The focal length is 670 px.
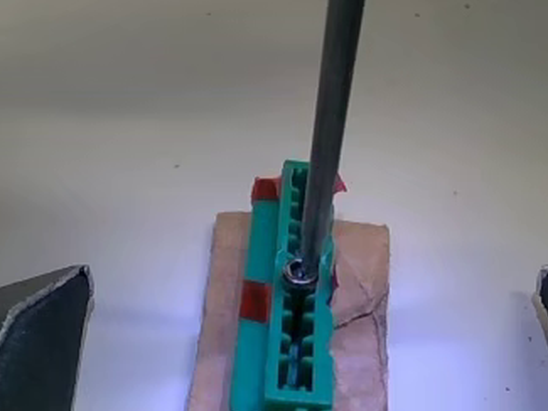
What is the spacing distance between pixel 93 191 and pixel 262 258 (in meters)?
0.039

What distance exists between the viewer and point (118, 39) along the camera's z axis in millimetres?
149

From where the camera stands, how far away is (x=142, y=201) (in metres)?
0.114

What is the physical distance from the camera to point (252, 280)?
90mm

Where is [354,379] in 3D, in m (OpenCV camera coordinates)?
(0.011, 0.024, 0.088)

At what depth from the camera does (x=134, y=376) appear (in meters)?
0.093

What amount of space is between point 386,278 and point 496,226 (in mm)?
25

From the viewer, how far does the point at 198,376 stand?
3.51 inches

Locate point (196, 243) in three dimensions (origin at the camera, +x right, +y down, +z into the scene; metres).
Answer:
(-0.013, 0.006, 0.110)

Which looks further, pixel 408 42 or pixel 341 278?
pixel 408 42

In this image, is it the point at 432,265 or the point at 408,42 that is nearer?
the point at 432,265

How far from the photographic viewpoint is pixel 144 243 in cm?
10.8

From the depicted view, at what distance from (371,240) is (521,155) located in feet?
0.132

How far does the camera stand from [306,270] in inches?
3.27

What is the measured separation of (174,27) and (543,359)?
0.105 meters

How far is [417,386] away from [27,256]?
6.4 cm

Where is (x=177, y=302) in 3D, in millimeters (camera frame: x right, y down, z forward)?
(-15, 15, 102)

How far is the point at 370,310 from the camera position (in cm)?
9.5

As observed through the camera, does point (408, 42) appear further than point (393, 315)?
Yes

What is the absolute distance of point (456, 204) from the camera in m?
0.116
